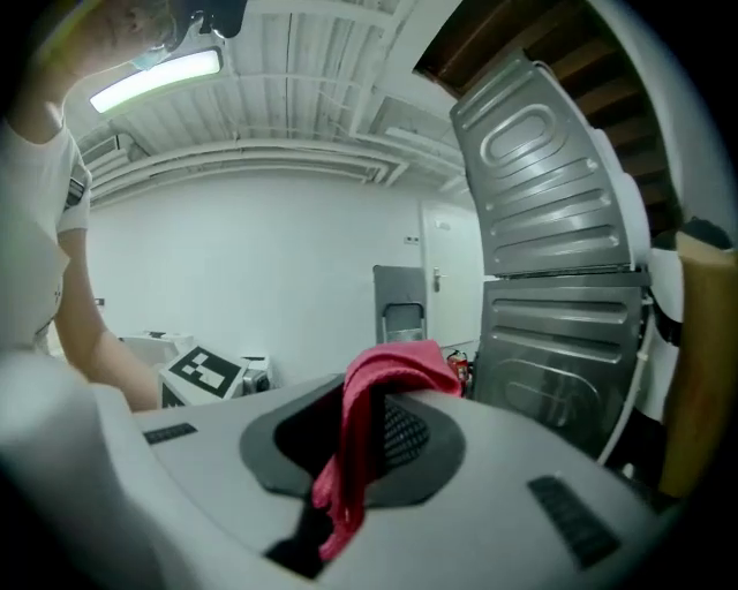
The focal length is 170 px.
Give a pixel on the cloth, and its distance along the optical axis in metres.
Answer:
[353, 417], 0.084 metres

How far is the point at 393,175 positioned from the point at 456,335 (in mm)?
2302

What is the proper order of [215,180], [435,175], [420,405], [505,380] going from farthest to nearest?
[435,175] → [215,180] → [505,380] → [420,405]

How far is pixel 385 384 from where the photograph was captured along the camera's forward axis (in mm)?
88

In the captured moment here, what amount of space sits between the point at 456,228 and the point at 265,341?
9.644 ft

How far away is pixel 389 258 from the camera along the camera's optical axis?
2049mm

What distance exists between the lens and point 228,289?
1.545m

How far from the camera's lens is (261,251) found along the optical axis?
64.62 inches

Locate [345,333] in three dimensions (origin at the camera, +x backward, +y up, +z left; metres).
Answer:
(-1.887, -0.429, 0.154)

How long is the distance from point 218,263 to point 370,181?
2.021 metres

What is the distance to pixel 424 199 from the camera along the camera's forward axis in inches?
87.18

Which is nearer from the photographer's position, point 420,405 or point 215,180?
point 420,405

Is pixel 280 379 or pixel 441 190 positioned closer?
pixel 280 379

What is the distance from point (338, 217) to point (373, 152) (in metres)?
0.794

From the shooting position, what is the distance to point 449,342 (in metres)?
2.258

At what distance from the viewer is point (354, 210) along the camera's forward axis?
194.1cm

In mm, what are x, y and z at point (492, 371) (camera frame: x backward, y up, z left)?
(-505, -276, -479)

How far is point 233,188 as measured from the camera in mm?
1522
